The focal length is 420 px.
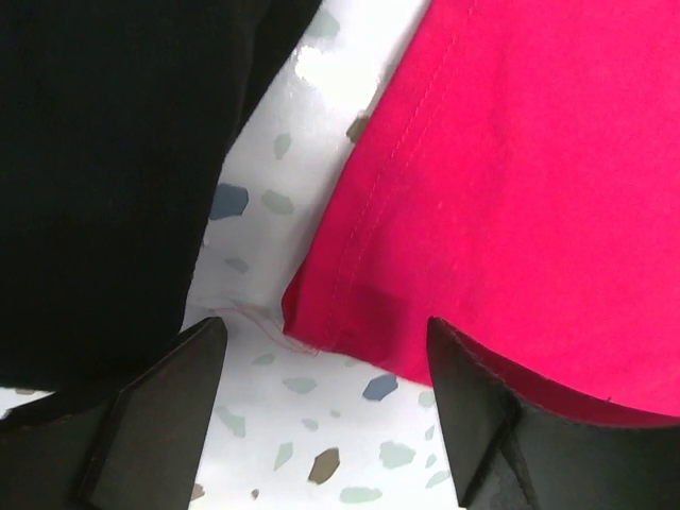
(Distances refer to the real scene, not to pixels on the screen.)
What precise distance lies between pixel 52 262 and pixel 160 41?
0.043 metres

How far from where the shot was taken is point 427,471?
0.647 feet

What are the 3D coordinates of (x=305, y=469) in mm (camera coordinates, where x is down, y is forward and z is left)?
(92, 180, 18)

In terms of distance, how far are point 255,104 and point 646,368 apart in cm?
21.9

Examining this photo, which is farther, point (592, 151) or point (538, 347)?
point (538, 347)

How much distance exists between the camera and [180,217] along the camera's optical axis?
80 millimetres

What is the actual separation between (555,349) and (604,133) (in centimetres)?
9.4

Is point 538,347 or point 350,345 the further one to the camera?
point 538,347

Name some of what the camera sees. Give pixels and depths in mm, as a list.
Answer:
- black t-shirt (107,159): 72 mm

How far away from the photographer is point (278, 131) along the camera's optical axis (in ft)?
0.434

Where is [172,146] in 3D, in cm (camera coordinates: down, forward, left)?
(-2.0, 7.5, 3.2)

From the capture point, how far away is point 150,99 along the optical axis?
0.231ft

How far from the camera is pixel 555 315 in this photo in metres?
0.181

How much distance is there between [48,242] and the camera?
73 millimetres

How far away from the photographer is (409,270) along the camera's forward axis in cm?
15.8

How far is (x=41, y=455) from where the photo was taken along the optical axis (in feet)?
0.189

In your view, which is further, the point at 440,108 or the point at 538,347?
the point at 538,347

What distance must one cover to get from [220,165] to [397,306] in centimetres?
9.9
